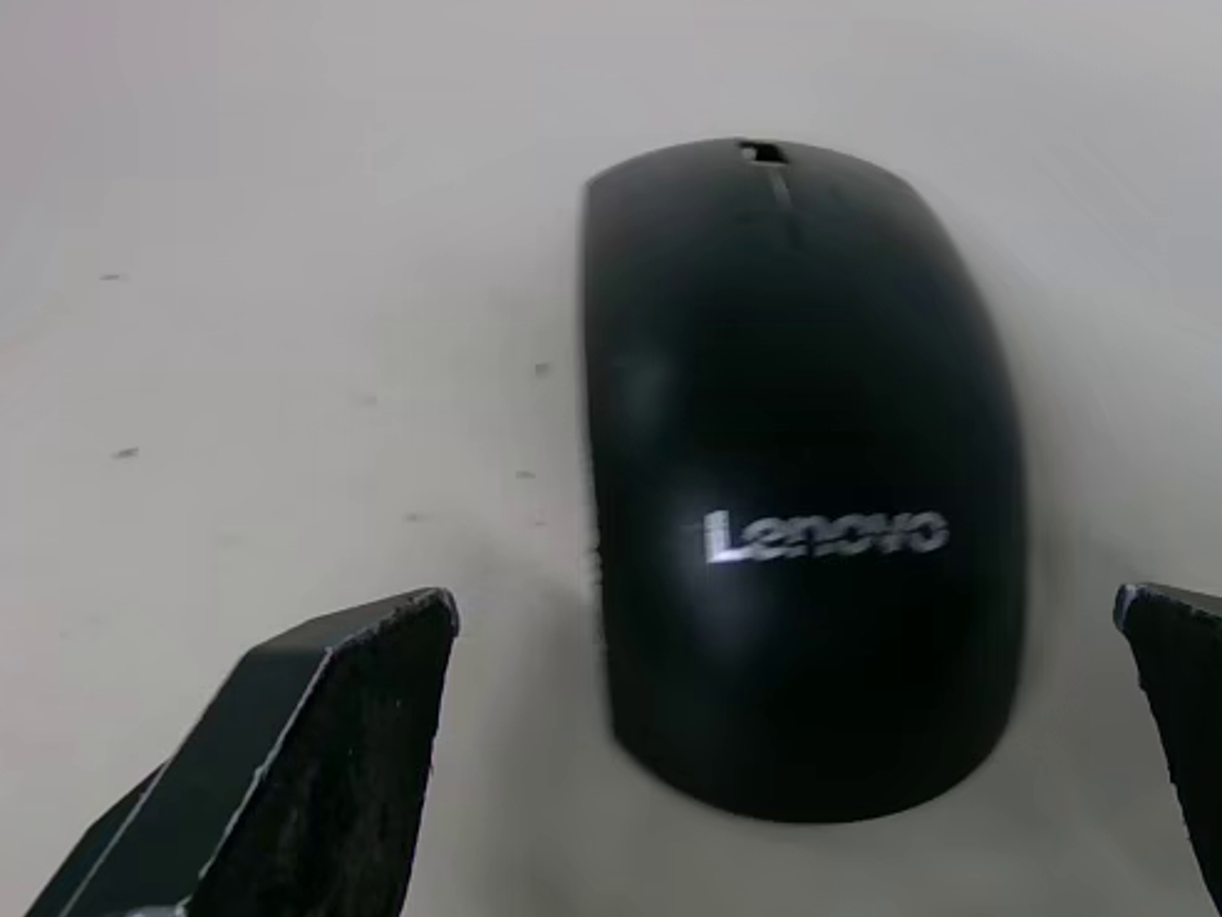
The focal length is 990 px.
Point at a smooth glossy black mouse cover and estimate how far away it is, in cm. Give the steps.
Location: (806, 427)
Edge pixels: (596, 493), (1019, 464)
Size in the image = √((1019 - 596)² + (493 - 464)²) = 424 px
Actual size ≈ 5.3 cm
Distance = focal length × actual size / size in the image = 990 × 5.3 / 424 = 12.4 cm
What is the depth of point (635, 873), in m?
0.114
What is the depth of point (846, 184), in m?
0.147
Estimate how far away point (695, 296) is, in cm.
12.6
